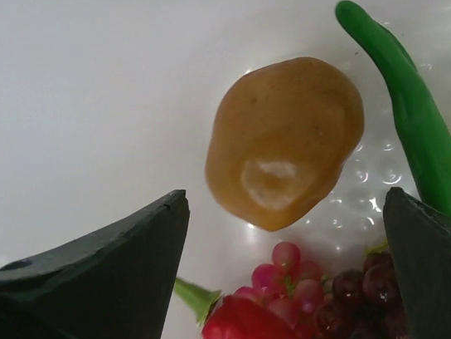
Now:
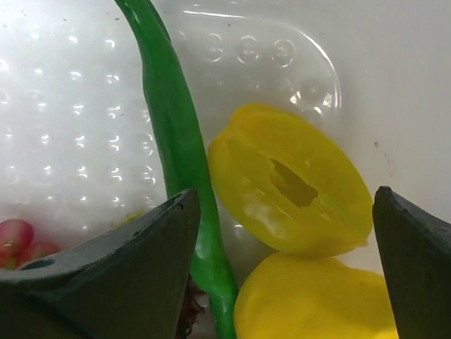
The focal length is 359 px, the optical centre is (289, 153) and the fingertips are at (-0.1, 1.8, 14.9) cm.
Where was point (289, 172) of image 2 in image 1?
out of view
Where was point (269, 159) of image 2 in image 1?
out of view
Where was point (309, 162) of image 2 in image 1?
out of view
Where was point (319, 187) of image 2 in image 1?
out of view
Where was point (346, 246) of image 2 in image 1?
out of view
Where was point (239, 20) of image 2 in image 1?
out of view
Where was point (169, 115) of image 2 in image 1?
[428, 153]
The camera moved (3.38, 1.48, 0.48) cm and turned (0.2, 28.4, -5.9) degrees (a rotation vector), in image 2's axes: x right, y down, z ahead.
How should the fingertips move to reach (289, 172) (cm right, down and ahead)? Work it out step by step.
In image 1: out of view, so can't triangulate
Depth by eye ≈ 15.9 cm
Right of the camera = (x − centre x) × depth / focal length = (289 − 289) × 15.9 / 359 = 0.0 cm
Down from the camera = (y − centre y) × depth / focal length = (172 − 153) × 15.9 / 359 = 0.8 cm
From the fingertips = (right, down, depth) − fingertips = (0.0, 0.8, 15.9) − (-0.1, 1.8, 14.9) = (0.1, -1.0, 1.0) cm
Between the fingers? maybe
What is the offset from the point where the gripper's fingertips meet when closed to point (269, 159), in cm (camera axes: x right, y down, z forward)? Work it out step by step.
In image 1: out of view, so can't triangulate
Depth by eye ≈ 15.7 cm
Right of the camera = (x − centre x) × depth / focal length = (269 − 289) × 15.7 / 359 = -0.9 cm
Down from the camera = (y − centre y) × depth / focal length = (159 − 153) × 15.7 / 359 = 0.3 cm
From the fingertips = (right, down, depth) − fingertips = (-0.9, 0.3, 15.7) − (-0.1, 1.8, 14.9) = (-0.8, -1.5, 0.8) cm
Between the fingers? no
